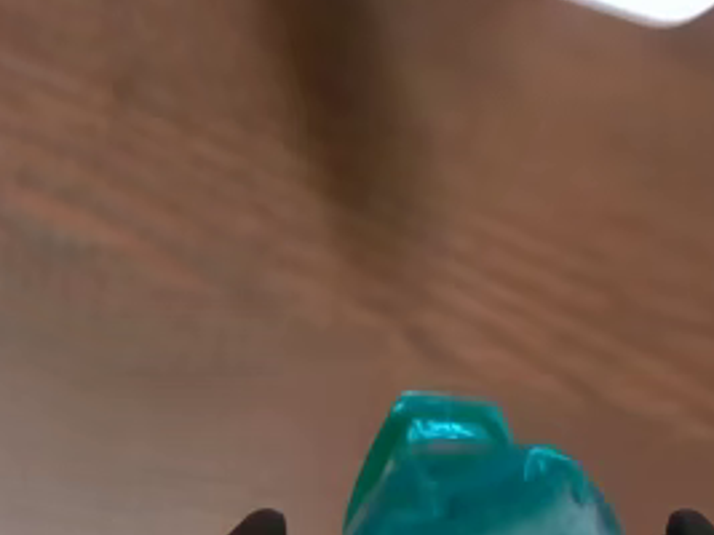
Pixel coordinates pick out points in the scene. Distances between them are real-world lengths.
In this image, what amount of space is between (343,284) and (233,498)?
102 millimetres

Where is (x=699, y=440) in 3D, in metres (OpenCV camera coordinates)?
(0.183, 0.092, 0.447)

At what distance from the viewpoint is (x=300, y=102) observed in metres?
0.387

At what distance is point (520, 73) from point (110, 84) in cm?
18.9

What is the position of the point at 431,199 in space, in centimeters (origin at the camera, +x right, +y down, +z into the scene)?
(3.6, -3.2, 40.4)

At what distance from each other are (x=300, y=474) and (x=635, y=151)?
234 millimetres

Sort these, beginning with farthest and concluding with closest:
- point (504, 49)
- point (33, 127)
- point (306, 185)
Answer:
point (504, 49), point (306, 185), point (33, 127)

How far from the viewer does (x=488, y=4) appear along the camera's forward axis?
0.416 metres

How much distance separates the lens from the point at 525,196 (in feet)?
1.376

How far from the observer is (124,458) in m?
0.361

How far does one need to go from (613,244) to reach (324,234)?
15.2 cm

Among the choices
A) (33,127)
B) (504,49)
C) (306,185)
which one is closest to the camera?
(33,127)

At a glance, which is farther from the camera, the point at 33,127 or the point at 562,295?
the point at 562,295

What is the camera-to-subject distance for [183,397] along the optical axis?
0.368 metres

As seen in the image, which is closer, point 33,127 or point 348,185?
point 33,127

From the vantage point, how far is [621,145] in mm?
438

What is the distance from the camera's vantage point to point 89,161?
0.360m

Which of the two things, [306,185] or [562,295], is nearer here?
[306,185]

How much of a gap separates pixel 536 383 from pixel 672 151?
0.147 m

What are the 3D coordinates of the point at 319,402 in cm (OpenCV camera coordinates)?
(-1.5, 5.9, 38.6)

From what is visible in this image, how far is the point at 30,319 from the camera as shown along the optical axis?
35.2 centimetres

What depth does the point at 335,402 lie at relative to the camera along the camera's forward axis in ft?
1.272

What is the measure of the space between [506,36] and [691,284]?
0.165 m
